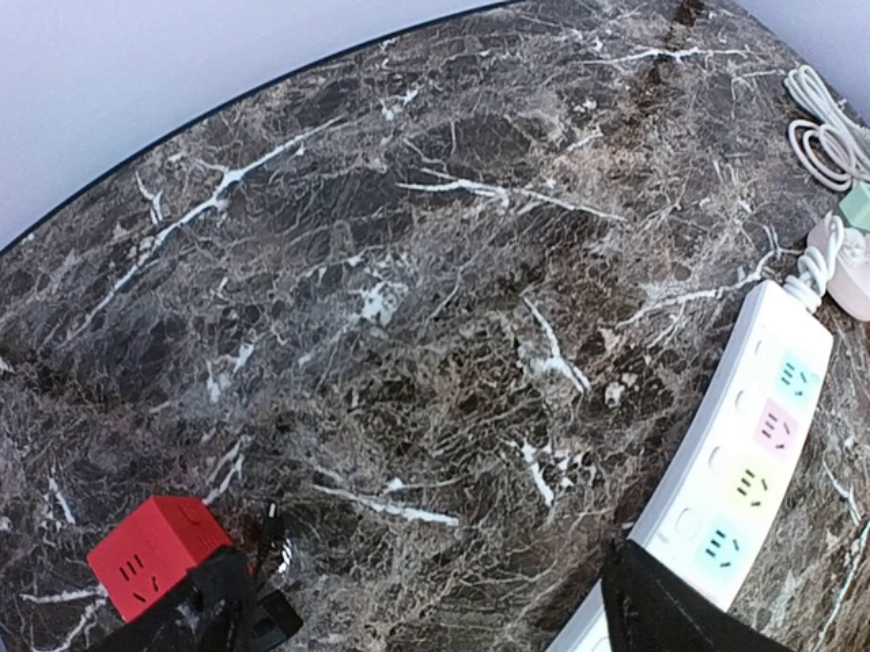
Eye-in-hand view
<question>On a round trip from its current spot to the power strip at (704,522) and back, does the gripper's outbound leg head left in the camera view?
A) yes
B) no</question>
<answer>B</answer>
<question>If the red plug slides left in the image, does the sideways gap between it and the power strip get smaller?
A) yes
B) no</question>
<answer>B</answer>
<question>Would packing the red plug away shrink the tally of items left of the gripper in the camera's view?
A) yes
B) no</question>
<answer>A</answer>
